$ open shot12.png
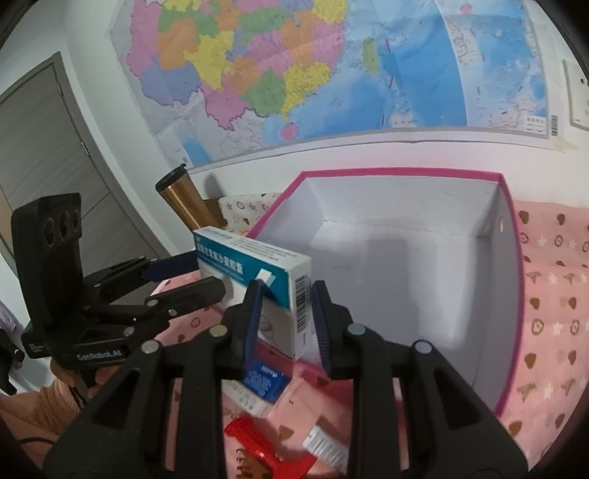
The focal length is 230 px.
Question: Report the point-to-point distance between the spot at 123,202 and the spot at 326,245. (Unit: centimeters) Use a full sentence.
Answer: In the real scene, the spot at 123,202 and the spot at 326,245 are separated by 134.4 cm, point to point.

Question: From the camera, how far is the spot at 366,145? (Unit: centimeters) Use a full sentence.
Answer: The spot at 366,145 appears at a camera distance of 29.7 cm.

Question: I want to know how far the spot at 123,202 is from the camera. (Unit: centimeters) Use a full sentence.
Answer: In this image, the depth of the spot at 123,202 is roughly 114.3 cm.

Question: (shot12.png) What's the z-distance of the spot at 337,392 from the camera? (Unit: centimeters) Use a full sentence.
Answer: The image puts the spot at 337,392 at a depth of 18.8 cm.

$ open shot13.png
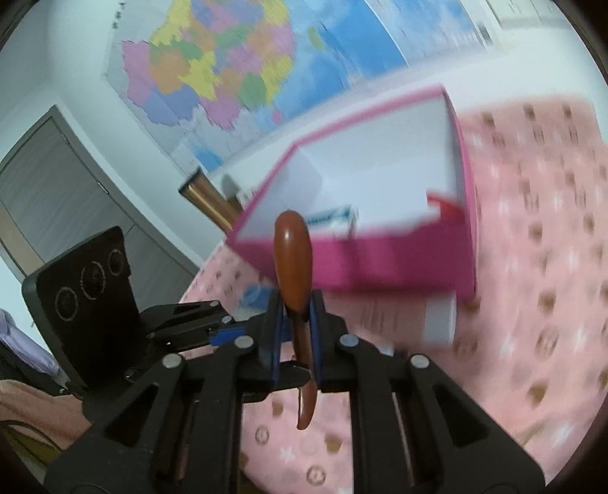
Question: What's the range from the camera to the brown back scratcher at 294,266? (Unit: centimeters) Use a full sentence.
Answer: The z-distance from the camera to the brown back scratcher at 294,266 is 10.0 cm.

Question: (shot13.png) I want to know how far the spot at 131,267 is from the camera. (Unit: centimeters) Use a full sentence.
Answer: Looking through the camera, the spot at 131,267 is about 120.9 cm away.

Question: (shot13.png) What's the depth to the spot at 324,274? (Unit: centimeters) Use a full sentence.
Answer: The spot at 324,274 lies at roughly 24.5 cm from the camera.

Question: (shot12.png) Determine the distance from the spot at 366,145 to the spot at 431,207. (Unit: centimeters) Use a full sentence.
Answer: distance from the spot at 366,145 to the spot at 431,207 is roughly 12.8 cm

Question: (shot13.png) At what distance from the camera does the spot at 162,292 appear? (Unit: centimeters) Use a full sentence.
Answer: The distance from the camera to the spot at 162,292 is 133.7 cm.

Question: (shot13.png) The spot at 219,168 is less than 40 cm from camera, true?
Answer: no

